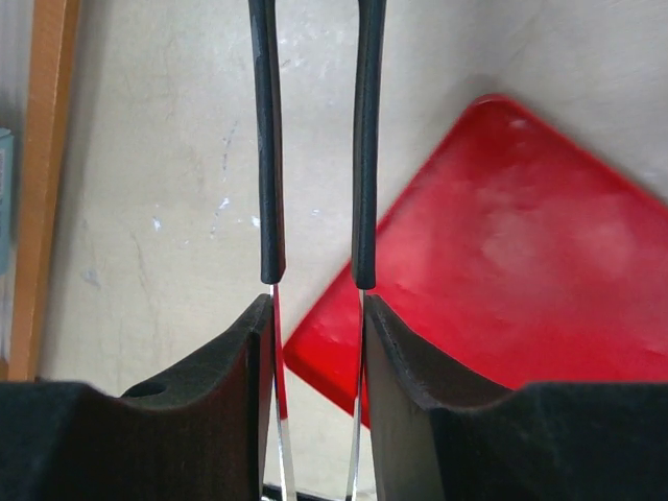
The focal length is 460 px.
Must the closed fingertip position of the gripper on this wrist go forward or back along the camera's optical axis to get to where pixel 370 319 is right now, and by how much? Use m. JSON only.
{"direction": "back", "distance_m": 0.028}

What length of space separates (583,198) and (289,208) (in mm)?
144

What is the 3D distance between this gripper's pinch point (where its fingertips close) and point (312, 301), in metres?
0.125

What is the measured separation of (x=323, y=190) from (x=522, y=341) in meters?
0.131

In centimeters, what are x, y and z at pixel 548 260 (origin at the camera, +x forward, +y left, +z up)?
(21.6, -10.1, -0.5)

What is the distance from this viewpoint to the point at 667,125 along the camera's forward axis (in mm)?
184

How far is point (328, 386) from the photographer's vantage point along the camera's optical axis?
11.48 inches

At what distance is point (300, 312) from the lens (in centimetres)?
28.0

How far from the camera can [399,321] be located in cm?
11.6

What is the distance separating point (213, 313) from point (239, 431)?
0.773 ft

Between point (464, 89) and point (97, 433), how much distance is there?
20.1cm

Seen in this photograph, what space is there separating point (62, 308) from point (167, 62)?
22.2 centimetres

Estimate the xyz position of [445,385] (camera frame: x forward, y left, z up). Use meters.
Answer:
(0.076, -0.019, -0.023)

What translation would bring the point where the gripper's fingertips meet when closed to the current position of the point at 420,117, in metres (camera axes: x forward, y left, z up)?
(0.062, -0.045, 0.079)

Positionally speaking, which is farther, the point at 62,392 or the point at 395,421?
the point at 395,421

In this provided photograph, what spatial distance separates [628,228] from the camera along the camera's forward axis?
0.654 feet

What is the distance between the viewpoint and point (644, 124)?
187 mm

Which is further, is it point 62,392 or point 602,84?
point 602,84

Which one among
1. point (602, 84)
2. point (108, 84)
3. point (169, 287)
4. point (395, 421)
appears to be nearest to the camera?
point (395, 421)

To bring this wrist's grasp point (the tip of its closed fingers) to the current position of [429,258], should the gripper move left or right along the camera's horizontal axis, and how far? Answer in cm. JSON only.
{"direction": "right", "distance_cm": 5.4}

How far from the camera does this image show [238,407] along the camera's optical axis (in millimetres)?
75

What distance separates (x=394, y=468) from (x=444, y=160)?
6.31 inches

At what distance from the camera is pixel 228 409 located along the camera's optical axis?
2.69 inches

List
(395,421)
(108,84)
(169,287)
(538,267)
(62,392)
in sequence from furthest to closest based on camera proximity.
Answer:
(169,287) > (108,84) > (538,267) > (395,421) > (62,392)

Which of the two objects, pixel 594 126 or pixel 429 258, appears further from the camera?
pixel 429 258

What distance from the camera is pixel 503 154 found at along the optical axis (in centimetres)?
20.2

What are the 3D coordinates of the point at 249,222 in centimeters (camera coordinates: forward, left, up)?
(26.3, 4.9, 1.6)
